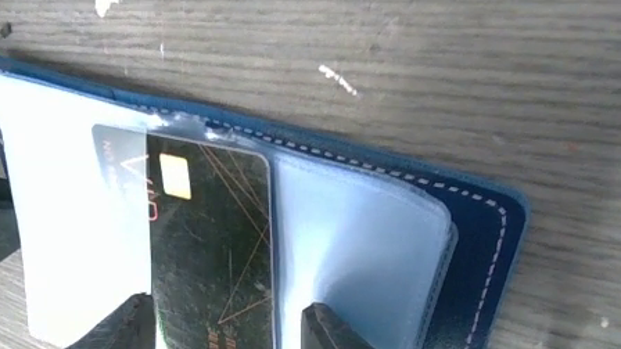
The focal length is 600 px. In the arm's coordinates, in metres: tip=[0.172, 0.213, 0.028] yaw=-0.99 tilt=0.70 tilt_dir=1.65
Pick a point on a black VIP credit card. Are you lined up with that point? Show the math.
Black VIP credit card: at (200, 184)
Where the gripper would land if lowered vertically: (247, 296)
Offset right in the picture ≈ -0.014 m
Offset up in the picture ≈ 0.028 m
Picture right, in the arm's axes = (cos(yaw), sin(yaw)) = (cos(-0.99), sin(-0.99)) = (0.549, -0.836)
Picture up, in the arm's axes = (-sin(yaw), cos(yaw)) = (0.836, 0.549)
Move = offset right × picture right + offset up × picture up = -0.014 × (0.549, -0.836) + 0.028 × (0.836, 0.549) = (0.016, 0.027) m
Target = tip + move = (0.172, 0.213) + (0.016, 0.027) = (0.188, 0.240) m
Length of the move = √(0.016² + 0.027²) = 0.031 m
Lined up (within 0.02 m)? 0.031 ≥ 0.02, so no
